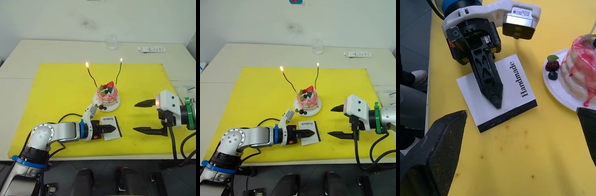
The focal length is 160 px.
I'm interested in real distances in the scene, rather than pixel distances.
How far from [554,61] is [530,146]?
5.13 inches

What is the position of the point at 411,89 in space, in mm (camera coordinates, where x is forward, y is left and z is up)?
(401, 210, 21)

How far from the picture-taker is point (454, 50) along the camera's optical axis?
193 mm

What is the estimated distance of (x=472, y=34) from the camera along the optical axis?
7.29 inches

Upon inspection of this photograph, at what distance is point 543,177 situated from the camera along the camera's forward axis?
180 millimetres

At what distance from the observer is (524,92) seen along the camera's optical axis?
0.214 meters

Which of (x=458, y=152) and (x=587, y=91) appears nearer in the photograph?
(x=458, y=152)

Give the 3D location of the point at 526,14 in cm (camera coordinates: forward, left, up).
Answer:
(18.9, -3.4, 10.1)

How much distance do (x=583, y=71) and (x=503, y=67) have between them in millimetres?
105

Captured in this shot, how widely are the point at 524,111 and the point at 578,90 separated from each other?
0.260ft

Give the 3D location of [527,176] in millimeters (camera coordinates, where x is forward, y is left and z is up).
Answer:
(180, -33, -90)

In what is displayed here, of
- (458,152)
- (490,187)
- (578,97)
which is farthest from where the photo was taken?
(578,97)

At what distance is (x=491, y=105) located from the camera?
7.96 inches

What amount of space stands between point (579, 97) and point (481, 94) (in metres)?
0.135

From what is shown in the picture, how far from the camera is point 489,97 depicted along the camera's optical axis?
19.5 centimetres

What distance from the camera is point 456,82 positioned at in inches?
9.01

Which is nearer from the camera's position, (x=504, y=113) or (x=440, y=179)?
(x=440, y=179)

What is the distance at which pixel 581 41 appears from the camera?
199 millimetres

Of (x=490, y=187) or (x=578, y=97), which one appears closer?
(x=490, y=187)

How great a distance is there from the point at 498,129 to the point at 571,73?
0.407 feet

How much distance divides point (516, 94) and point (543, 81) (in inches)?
2.53

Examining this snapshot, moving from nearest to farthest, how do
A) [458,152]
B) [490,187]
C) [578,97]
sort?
[458,152] → [490,187] → [578,97]

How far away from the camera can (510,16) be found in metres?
0.188
